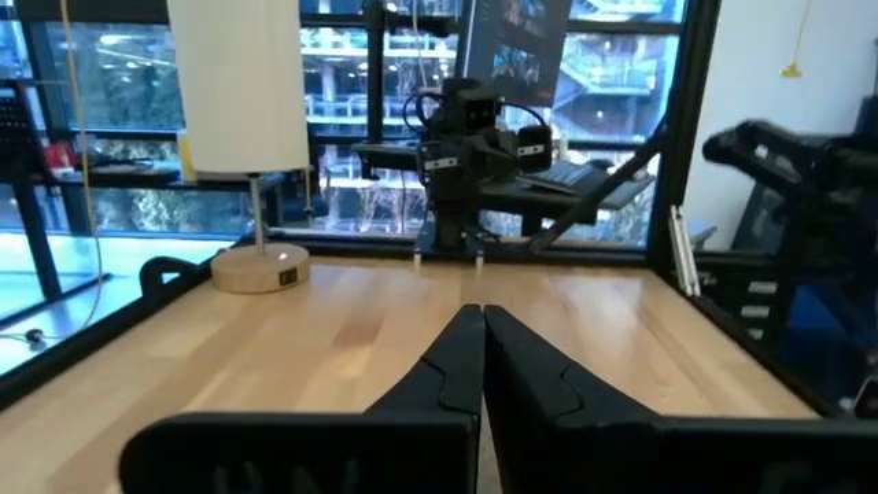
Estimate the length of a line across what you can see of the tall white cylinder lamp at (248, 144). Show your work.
True span ≈ 15.8 cm
Opposite edges: (183, 149), (306, 140)
Span in the image = √((306 - 183)² + (149 - 140)²) = 123 px
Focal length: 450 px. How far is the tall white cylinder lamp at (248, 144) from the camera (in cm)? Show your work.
Distance from the camera = focal length · true span / span in the image = 450 · 15.8 / 123 = 57.8 cm
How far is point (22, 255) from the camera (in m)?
3.03
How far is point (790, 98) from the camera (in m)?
2.14
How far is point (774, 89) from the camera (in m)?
2.14
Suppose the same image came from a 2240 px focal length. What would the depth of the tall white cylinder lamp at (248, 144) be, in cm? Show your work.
Distance from the camera = focal length · true span / span in the image = 2240 · 15.8 / 123 = 287.7 cm
